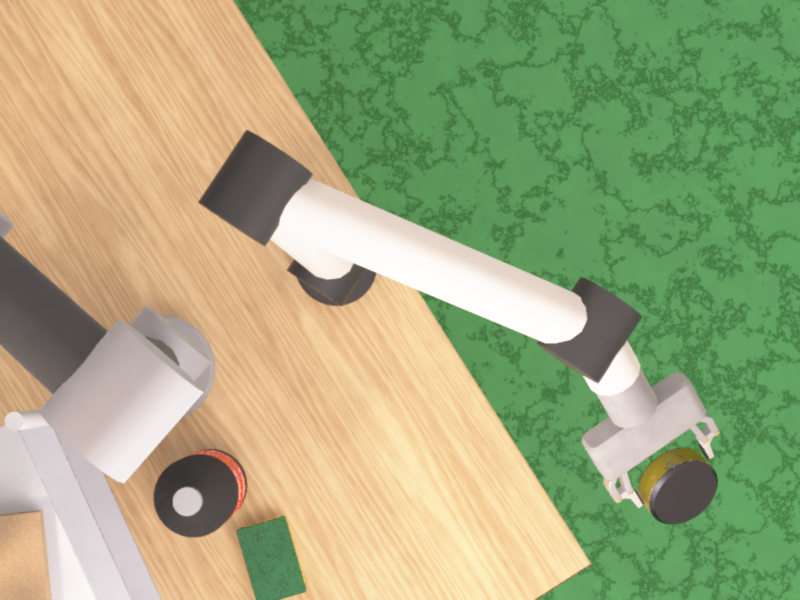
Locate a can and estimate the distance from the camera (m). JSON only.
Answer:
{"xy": [678, 486], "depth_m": 2.215}

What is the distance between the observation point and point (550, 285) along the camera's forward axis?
203.6 cm

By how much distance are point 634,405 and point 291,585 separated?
20.73 inches

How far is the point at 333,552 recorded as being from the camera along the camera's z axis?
2.438 meters

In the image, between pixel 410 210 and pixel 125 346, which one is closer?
pixel 125 346

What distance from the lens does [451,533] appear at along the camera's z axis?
8.008 ft

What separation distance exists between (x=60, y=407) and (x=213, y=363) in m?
0.677

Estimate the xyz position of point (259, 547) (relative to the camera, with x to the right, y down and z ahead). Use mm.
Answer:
(-167, 295, 2408)

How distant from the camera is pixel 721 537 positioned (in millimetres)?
3373

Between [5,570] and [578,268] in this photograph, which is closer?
[5,570]

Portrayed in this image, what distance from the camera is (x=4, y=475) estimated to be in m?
2.016

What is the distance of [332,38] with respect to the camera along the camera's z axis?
11.141 feet

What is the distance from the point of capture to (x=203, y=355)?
89.54 inches

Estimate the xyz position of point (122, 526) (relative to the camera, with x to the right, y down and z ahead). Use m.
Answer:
(-0.333, 0.272, 2.426)

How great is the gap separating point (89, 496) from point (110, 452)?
710mm

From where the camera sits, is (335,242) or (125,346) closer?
(125,346)

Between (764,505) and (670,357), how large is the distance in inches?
11.50

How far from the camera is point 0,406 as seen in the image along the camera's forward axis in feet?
8.004
